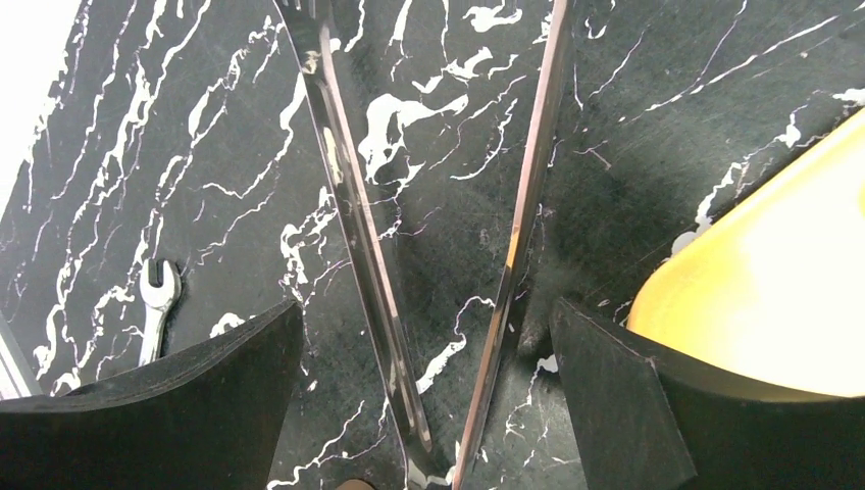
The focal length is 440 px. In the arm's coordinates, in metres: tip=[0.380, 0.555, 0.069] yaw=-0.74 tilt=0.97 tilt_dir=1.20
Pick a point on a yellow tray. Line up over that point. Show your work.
Yellow tray: at (752, 301)
Going straight down, the gripper lands at: (471, 295)
Gap right in the image ≈ 0.096 m
Gap up in the image ≈ 0.003 m
Image right, in the arm's axes = (cos(yaw), sin(yaw)) = (cos(-0.74), sin(-0.74)) = (0.738, -0.674)
Image up, in the arm's axes = (-sin(yaw), cos(yaw)) = (0.674, 0.738)
Move = gap right * image right + gap up * image up = 0.096 * (0.738, -0.674) + 0.003 * (0.674, 0.738) = (0.073, -0.062) m
Goal = tip + move = (0.380, 0.555) + (0.073, -0.062) = (0.453, 0.493) m
Length of the move = sqrt(0.073^2 + (-0.062)^2) = 0.096 m
Lined up before moving (within 0.02 m)? 0.096 >= 0.02, so no
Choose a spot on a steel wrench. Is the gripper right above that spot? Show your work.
Steel wrench: at (160, 278)
Going straight down, the gripper lands at: (471, 295)
Gap right in the image ≈ -0.208 m
Gap up in the image ≈ 0.002 m
Image right, in the arm's axes = (cos(yaw), sin(yaw)) = (cos(-0.74), sin(-0.74)) = (0.738, -0.674)
Image up, in the arm's axes = (-sin(yaw), cos(yaw)) = (0.674, 0.738)
Move = gap right * image right + gap up * image up = -0.208 * (0.738, -0.674) + 0.002 * (0.674, 0.738) = (-0.152, 0.142) m
Goal = tip + move = (0.380, 0.555) + (-0.152, 0.142) = (0.228, 0.697) m
Length of the move = sqrt((-0.152)^2 + 0.142^2) = 0.208 m
Lined up (within 0.02 m)? 0.208 >= 0.02, so no
